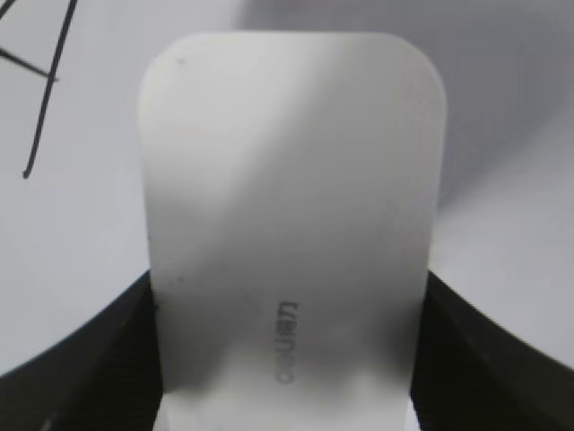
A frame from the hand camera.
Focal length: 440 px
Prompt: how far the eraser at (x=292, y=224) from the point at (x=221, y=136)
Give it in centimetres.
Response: 2.5 cm.

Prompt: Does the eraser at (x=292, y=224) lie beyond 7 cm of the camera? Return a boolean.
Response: True

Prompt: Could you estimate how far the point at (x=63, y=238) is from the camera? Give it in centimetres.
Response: 20.5 cm.

